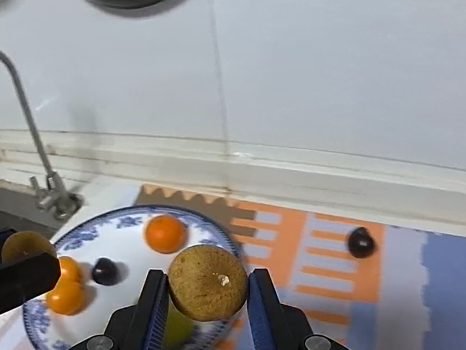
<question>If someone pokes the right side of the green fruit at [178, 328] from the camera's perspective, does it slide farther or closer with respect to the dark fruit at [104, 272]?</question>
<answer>closer</answer>
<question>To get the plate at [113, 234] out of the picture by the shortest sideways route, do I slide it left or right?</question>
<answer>left</answer>
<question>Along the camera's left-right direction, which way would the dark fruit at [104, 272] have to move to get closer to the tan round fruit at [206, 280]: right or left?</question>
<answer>right</answer>
